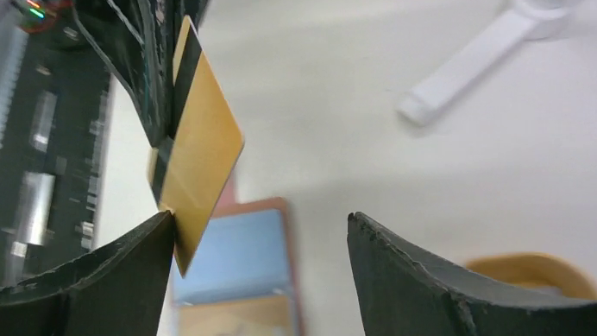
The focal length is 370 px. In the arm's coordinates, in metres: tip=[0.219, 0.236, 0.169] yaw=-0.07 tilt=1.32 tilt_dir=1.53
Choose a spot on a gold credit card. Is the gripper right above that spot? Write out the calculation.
Gold credit card: at (196, 166)
Where the gripper would land: (259, 218)
Error right in the image ~ -0.015 m
Error up in the image ~ 0.006 m
Image right, in the arm's axes = (cos(yaw), sin(yaw)) = (cos(-0.07), sin(-0.07)) = (0.998, -0.070)
Image up, in the arm's axes = (-sin(yaw), cos(yaw)) = (0.070, 0.998)
Move = error right * image right + error up * image up = -0.015 * (0.998, -0.070) + 0.006 * (0.070, 0.998) = (-0.015, 0.007) m
New position = tip + move = (0.219, 0.236) + (-0.015, 0.007) = (0.204, 0.243) m
Length of the move = sqrt((-0.015)**2 + 0.007**2) = 0.017 m
Lined up (within 0.02 m)? 0.017 < 0.02, so yes
